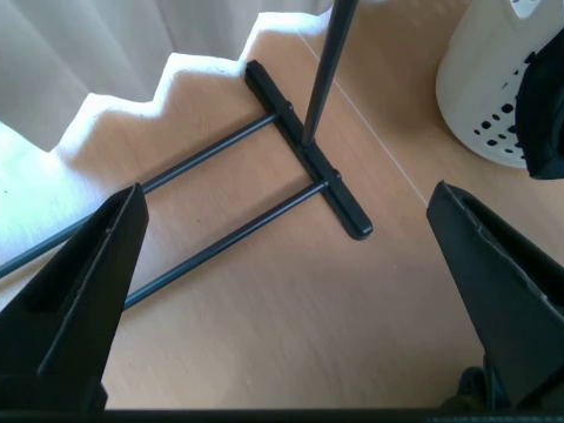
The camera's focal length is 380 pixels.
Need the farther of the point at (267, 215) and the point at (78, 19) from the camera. the point at (267, 215)
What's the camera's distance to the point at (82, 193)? 69.5 cm
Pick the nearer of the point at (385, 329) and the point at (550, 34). the point at (550, 34)
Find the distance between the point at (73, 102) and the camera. 66.8 cm
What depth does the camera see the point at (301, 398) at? 62.8 cm
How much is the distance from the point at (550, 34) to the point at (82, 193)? 74.3 cm
